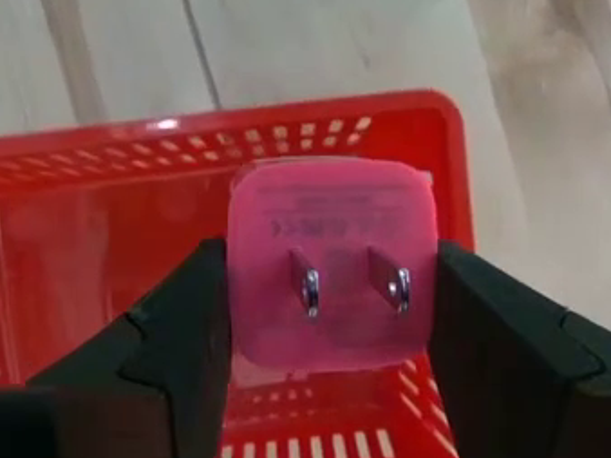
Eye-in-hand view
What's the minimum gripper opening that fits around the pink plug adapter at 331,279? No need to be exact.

0.03m

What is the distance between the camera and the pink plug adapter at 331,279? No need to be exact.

0.09m

